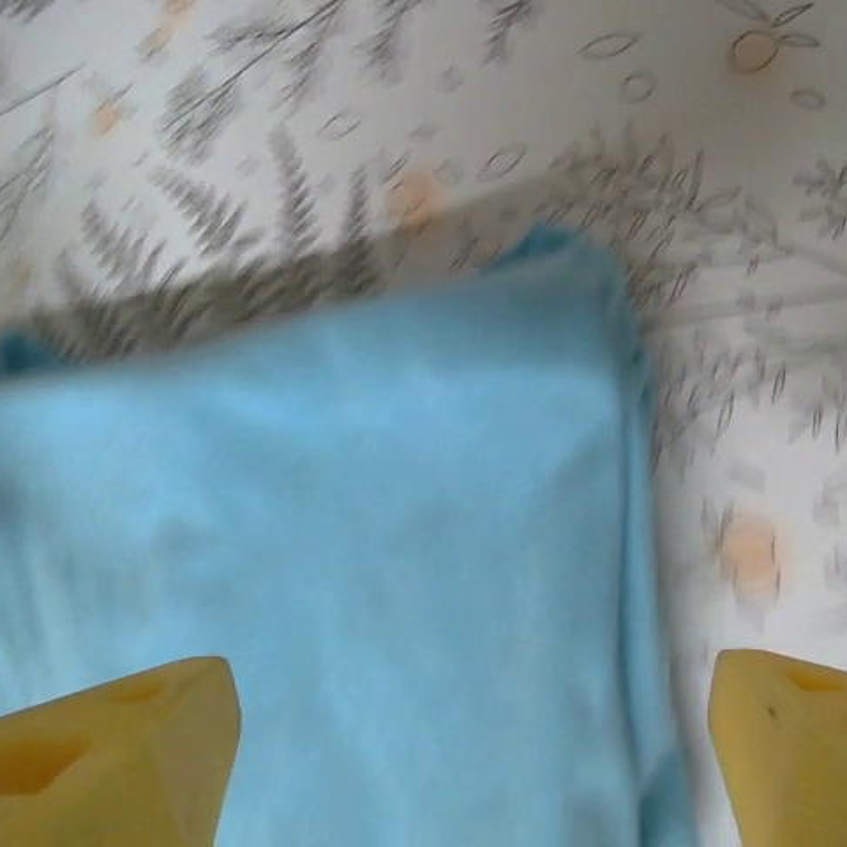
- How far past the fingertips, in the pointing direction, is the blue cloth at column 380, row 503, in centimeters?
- approximately 6.2cm
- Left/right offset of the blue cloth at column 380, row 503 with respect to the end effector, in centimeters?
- left: 2.0cm
